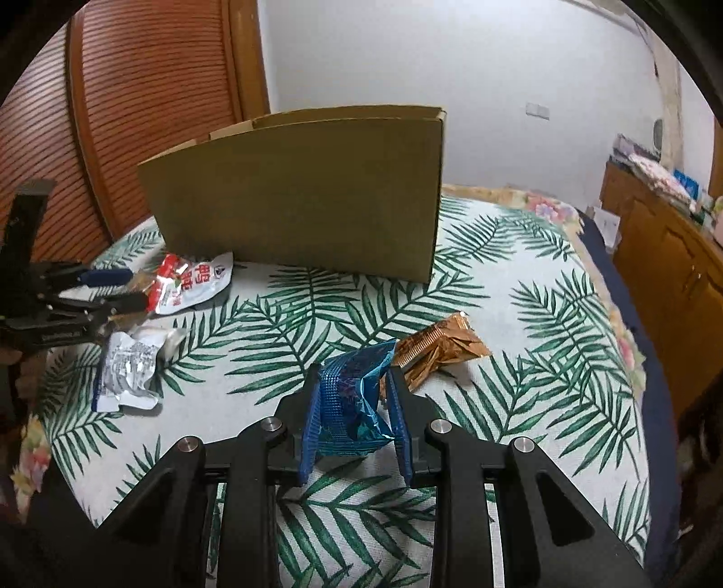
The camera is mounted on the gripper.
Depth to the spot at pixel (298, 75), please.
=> 1.541 m
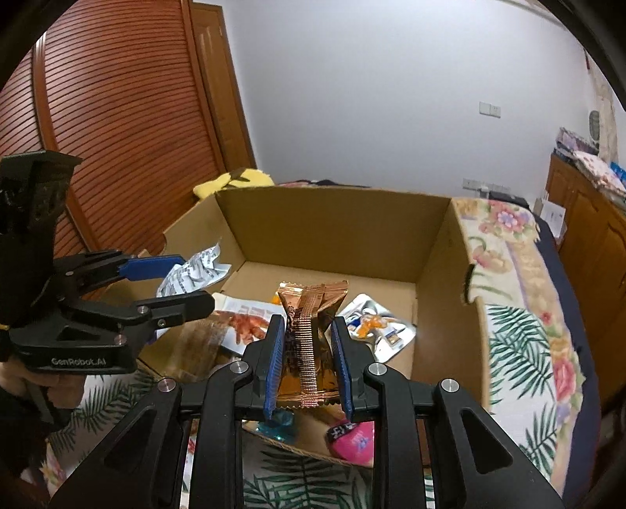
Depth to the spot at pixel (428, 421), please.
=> 0.060 m
